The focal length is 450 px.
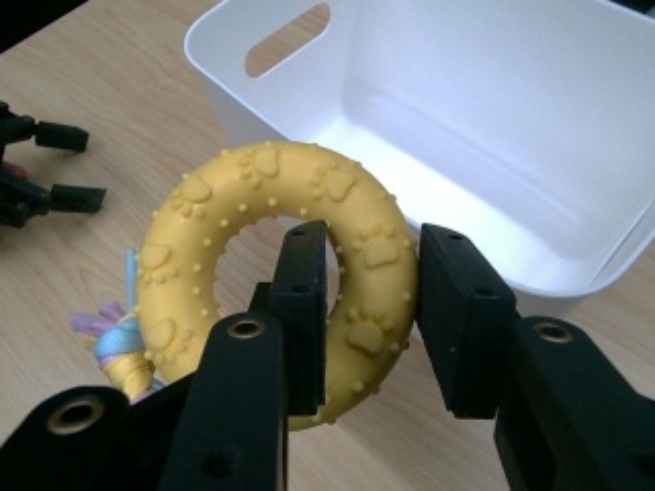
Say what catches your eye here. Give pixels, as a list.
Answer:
- toy (277, 254)
- pastel rope knot (121, 342)

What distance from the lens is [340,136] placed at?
1.319ft

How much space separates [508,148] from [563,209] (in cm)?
6.3

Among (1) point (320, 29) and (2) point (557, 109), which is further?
(1) point (320, 29)

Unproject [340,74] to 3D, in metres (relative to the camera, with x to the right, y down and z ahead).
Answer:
(0.012, -0.147, 0.383)

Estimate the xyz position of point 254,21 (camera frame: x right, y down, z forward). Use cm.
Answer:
(-4.7, -14.7, 29.1)

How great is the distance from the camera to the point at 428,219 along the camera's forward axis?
35.1 centimetres

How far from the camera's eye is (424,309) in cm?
9.7

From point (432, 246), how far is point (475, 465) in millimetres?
227

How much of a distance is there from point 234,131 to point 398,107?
18.1 cm

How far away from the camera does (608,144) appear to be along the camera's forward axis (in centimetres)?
28.4

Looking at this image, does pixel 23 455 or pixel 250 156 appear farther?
pixel 250 156

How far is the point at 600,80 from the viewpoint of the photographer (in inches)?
10.44

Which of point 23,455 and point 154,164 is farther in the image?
point 154,164

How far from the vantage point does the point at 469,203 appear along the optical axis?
13.93 inches

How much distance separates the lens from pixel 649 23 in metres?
0.229

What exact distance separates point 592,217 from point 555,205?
27 millimetres

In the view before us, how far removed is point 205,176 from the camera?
0.107 meters
